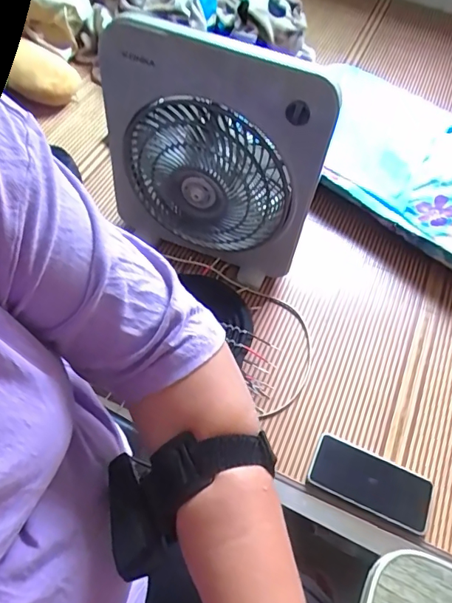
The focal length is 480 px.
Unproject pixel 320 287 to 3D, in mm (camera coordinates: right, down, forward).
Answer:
(179, -26, 901)

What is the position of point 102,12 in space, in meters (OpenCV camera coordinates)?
(-0.288, -0.672, 1.109)

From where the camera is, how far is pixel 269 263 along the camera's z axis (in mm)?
800

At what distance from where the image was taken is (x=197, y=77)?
60.4 centimetres

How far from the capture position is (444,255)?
0.830 m

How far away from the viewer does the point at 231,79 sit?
592 millimetres

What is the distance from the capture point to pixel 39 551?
0.269m

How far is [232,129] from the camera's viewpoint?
0.621 metres

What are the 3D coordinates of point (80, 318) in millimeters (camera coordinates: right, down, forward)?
(-81, 9, 265)

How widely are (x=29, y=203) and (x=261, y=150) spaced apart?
0.447 meters

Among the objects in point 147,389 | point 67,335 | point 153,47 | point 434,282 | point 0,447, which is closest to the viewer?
point 0,447

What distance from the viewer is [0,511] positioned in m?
0.229

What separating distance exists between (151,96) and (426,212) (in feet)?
1.718

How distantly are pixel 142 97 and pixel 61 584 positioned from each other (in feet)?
1.874

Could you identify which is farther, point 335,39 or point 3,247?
point 335,39

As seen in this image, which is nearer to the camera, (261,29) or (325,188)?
(325,188)

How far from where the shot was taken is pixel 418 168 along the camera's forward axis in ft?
3.730

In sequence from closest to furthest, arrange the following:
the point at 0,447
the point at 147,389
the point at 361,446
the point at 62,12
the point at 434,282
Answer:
the point at 0,447 → the point at 147,389 → the point at 361,446 → the point at 434,282 → the point at 62,12

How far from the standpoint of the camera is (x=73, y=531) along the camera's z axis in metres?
0.289

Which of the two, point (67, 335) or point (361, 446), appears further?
point (361, 446)

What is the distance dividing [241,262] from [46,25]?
753mm

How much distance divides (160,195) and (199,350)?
50.3 cm

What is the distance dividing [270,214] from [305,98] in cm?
19.0
